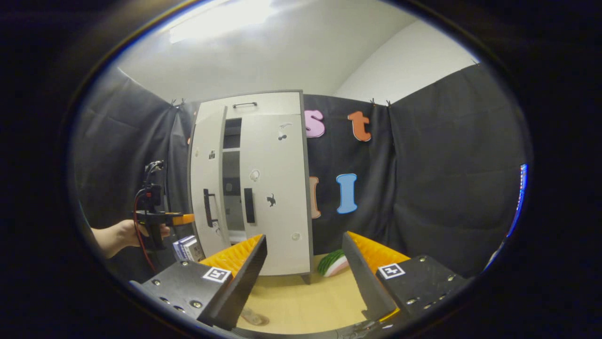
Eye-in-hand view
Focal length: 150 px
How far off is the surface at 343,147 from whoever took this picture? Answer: 100.3 centimeters
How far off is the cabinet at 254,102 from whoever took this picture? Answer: 59.1 centimeters
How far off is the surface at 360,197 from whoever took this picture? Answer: 100.3 centimeters
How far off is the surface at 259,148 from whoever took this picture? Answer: 56.4 centimeters
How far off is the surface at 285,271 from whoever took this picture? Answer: 51.4 centimeters
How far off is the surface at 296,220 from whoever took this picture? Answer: 55.0 centimeters
